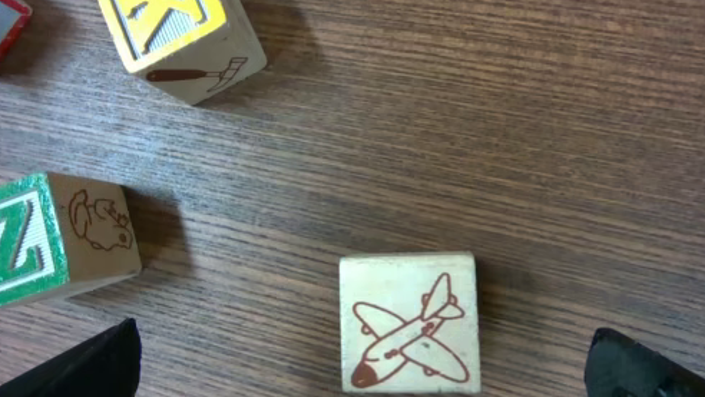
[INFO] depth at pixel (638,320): 122 millimetres
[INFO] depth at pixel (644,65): 126 millimetres
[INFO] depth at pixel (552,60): 130 millimetres
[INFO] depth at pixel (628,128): 125 millimetres
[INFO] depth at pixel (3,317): 152 millimetres
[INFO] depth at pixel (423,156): 134 millimetres
